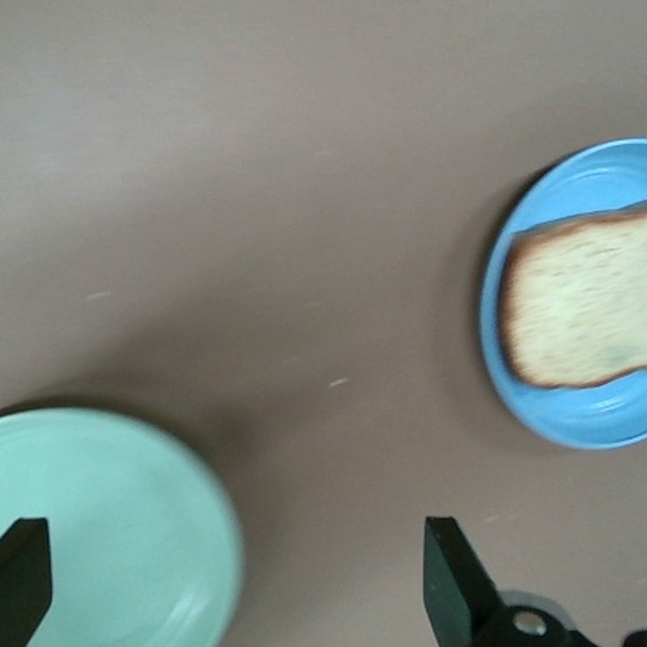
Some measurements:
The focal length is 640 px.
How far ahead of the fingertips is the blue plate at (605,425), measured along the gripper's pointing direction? 0.256 m.
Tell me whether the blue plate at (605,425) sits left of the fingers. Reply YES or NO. NO.
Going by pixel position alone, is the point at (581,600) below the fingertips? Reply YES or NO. YES.
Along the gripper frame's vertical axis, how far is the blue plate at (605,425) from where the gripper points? Down by 0.051 m.
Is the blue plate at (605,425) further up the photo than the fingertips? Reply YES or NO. YES.
